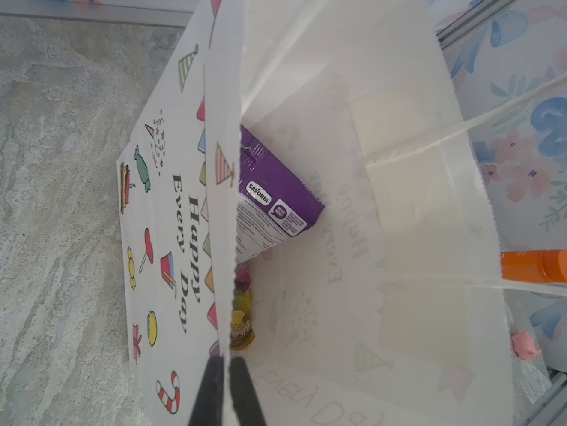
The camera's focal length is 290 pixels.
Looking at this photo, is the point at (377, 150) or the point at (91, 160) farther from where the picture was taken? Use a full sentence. Ranking the point at (377, 150) and the point at (91, 160) by depth, the farther comes out as the point at (91, 160).
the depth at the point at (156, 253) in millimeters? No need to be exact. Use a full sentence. Relative to the camera, the point at (156, 253) sits at a depth of 170 millimetres.
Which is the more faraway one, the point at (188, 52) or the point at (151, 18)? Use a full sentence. Of the point at (188, 52) and the point at (151, 18), the one farther from the camera is the point at (151, 18).
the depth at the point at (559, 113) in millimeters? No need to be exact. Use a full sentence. The camera's distance to the point at (559, 113) comes out to 667 millimetres.
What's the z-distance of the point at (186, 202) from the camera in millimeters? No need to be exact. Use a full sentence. Relative to the camera, the point at (186, 202) sits at a depth of 122 millimetres.
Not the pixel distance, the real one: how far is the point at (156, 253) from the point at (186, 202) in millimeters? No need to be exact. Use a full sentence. Measured in 3D, the distance from the point at (156, 253) to the point at (186, 202) is 67 millimetres.
